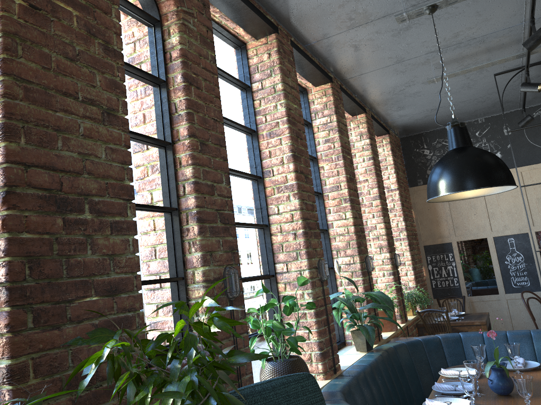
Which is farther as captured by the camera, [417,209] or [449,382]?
[417,209]

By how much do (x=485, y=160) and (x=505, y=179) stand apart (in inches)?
6.2

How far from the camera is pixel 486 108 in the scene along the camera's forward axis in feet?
21.2

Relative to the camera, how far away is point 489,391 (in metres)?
3.00

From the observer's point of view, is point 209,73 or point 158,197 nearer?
point 158,197

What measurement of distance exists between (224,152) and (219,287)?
2.25ft

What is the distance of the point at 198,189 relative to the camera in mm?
2074

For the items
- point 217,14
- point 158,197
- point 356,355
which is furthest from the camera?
point 356,355

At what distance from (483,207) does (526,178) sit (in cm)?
65

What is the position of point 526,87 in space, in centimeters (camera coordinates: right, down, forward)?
(248, -112, 477)

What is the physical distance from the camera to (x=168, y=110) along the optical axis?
215 cm

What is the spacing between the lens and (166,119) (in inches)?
84.6

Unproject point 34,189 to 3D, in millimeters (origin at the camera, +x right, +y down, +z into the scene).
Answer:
(-688, -38, 1305)

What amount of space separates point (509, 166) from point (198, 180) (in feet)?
19.1

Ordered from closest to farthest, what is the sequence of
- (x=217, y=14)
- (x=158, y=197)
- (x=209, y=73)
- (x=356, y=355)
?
(x=158, y=197), (x=209, y=73), (x=217, y=14), (x=356, y=355)

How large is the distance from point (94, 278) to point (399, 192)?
18.2 ft

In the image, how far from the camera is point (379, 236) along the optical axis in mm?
5344

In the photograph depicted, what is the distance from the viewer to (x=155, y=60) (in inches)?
86.4

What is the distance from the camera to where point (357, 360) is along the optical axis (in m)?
3.52

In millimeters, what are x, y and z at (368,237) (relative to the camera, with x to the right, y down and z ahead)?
(1098, 392, 5407)

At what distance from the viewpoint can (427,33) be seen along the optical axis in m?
3.99

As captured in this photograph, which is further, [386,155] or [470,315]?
[386,155]

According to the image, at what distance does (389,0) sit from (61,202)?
114 inches
